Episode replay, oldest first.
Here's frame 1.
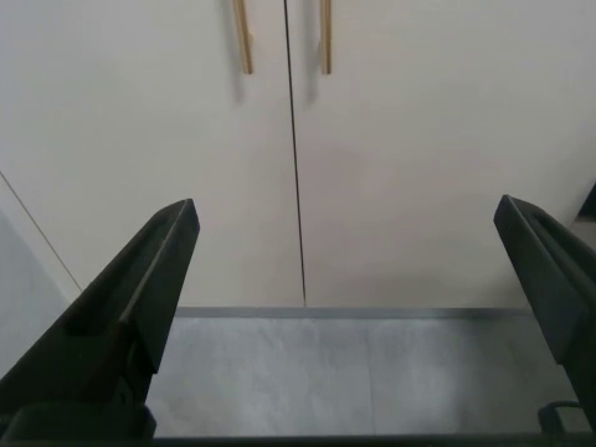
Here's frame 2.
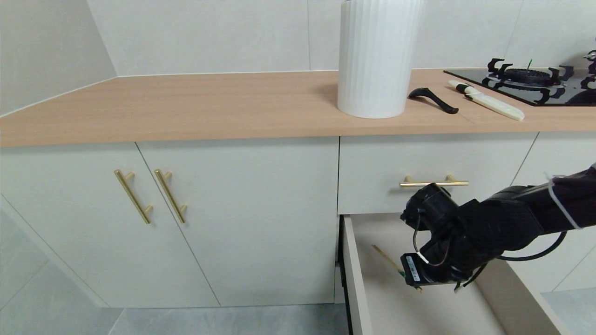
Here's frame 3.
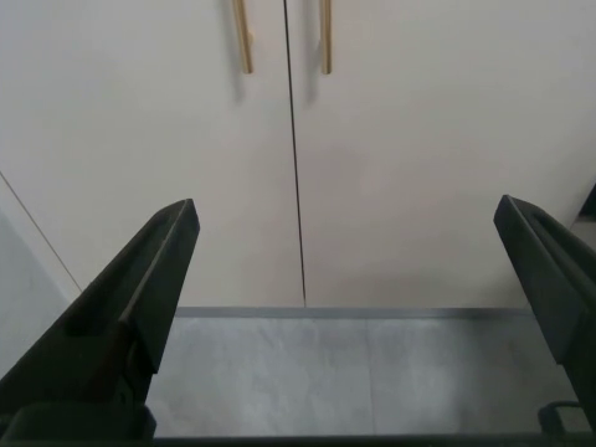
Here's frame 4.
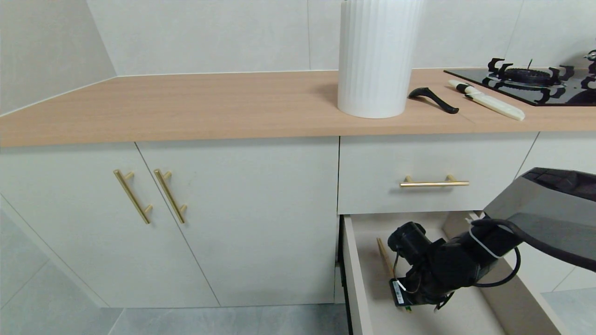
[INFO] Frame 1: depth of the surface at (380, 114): 44.5cm
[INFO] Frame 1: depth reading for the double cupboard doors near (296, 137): 46.9cm
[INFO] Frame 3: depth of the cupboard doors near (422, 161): 48.5cm
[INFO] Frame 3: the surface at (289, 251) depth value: 60.3cm
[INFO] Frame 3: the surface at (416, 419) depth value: 65.8cm
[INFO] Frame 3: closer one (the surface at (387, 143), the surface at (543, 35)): the surface at (543, 35)
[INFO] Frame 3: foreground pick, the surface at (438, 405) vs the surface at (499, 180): the surface at (499, 180)
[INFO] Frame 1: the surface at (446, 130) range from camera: 45.5cm
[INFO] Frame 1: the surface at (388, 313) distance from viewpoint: 79.2cm
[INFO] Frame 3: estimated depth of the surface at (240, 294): 68.4cm
